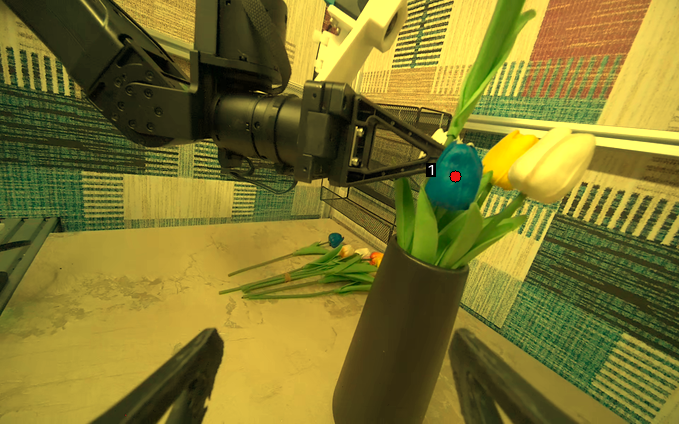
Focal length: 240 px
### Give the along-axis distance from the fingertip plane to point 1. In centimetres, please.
8.8

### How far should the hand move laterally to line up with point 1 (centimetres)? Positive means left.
-8.1

